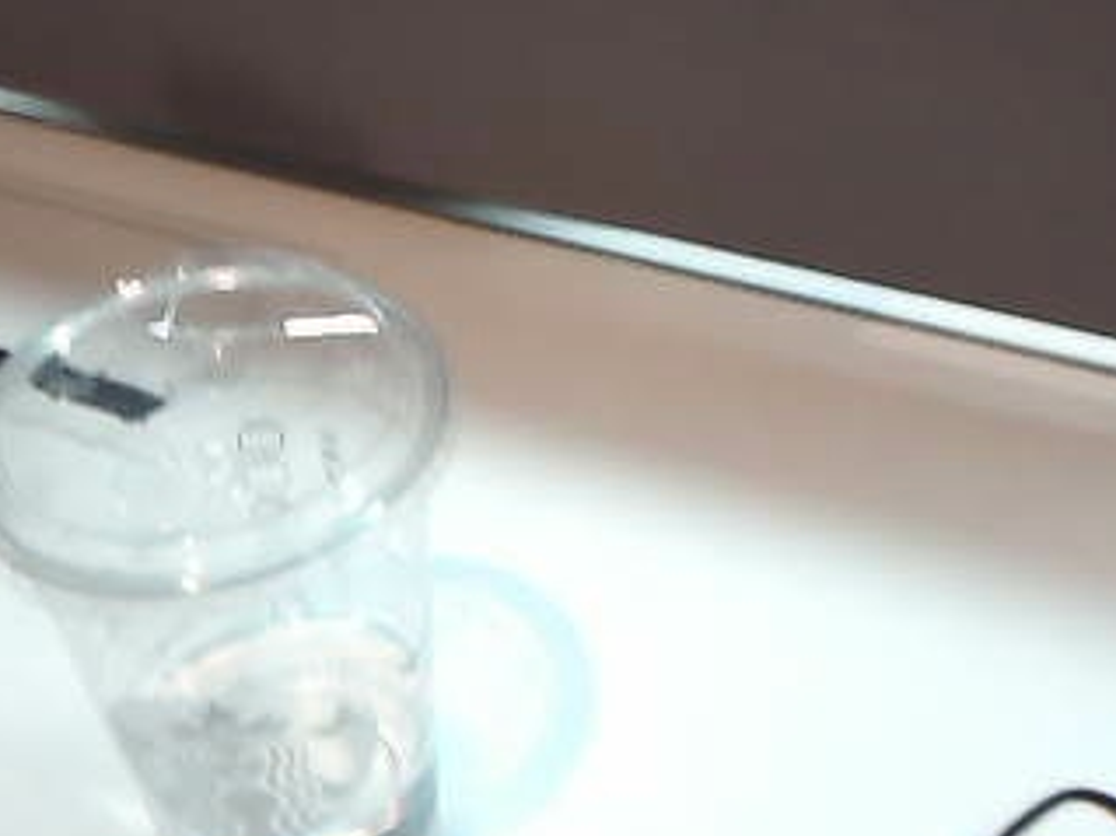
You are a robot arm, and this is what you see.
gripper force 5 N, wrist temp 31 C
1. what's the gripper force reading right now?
5 N
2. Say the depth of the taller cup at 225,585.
Maybe 28.3 cm.
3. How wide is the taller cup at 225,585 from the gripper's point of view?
About 8.2 cm across.
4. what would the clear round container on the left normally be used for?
holding drinks
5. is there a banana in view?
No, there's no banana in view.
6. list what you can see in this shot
clear plastic cup, white surface, dark panel with a shiny edge, part of a thin black loop
